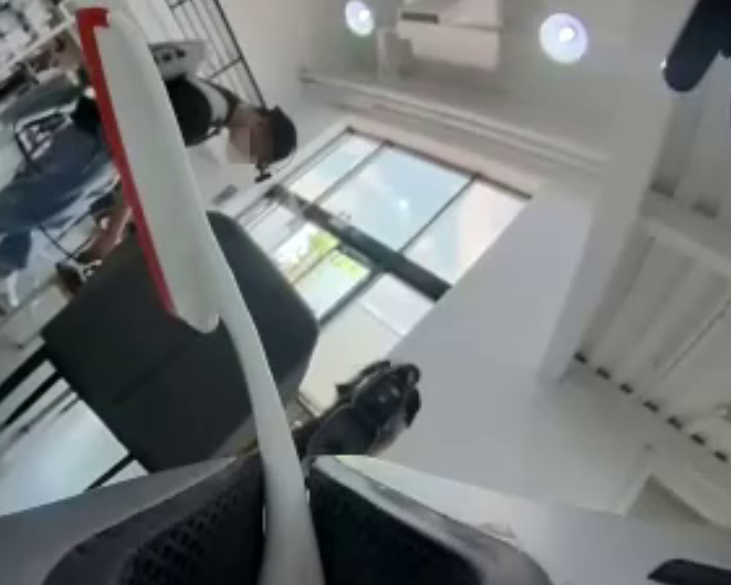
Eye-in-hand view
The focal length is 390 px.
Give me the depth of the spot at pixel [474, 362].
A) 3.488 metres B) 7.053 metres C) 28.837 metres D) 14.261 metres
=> A
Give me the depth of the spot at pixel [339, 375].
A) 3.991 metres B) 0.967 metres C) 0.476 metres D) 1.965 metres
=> A
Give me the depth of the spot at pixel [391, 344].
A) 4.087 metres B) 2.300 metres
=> A
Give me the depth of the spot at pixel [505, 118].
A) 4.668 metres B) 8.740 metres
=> A
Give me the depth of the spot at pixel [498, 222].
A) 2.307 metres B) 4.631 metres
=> B
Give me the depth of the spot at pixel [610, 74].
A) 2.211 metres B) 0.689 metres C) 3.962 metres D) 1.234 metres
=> C
